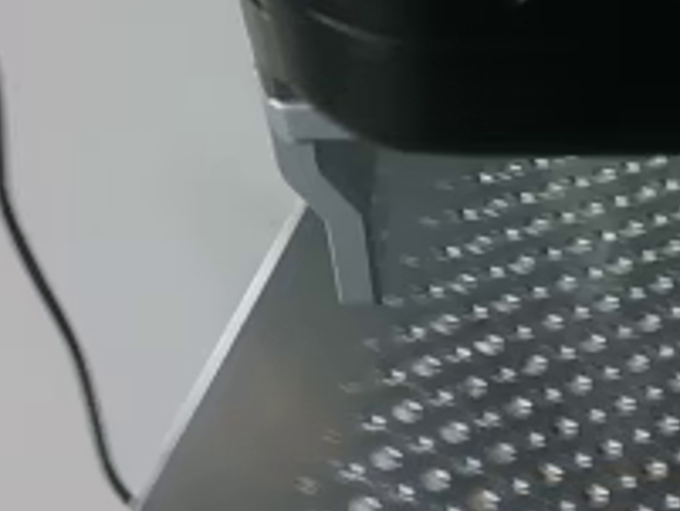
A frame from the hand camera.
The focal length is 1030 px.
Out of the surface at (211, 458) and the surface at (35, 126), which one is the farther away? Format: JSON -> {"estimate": "surface at (35, 126)"}
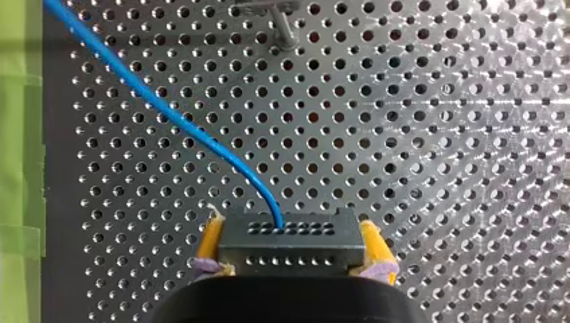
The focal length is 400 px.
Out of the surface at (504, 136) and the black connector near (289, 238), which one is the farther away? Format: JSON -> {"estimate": "surface at (504, 136)"}
